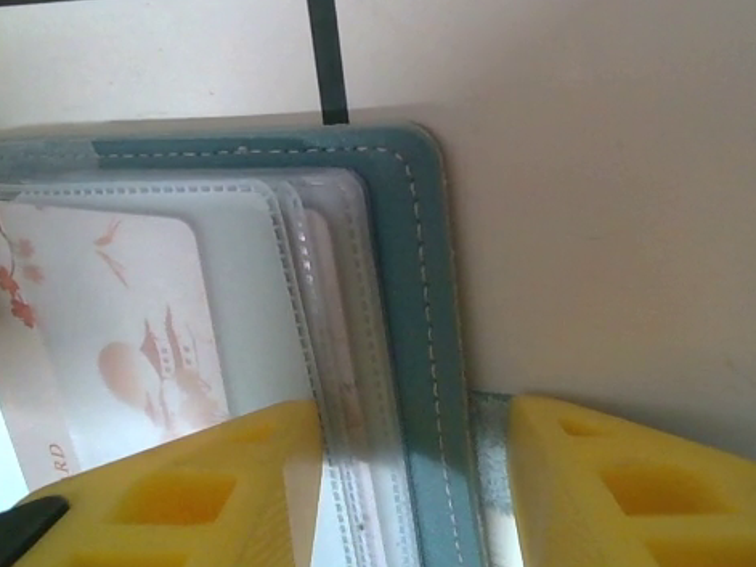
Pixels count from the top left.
Is the arm lined up on the blossom card at <113, 320>, give or take 0.026 metres?
no

how far forward along the gripper's pointing direction is the blossom card at <113, 320> relative to the finger tips
approximately 0.017 metres

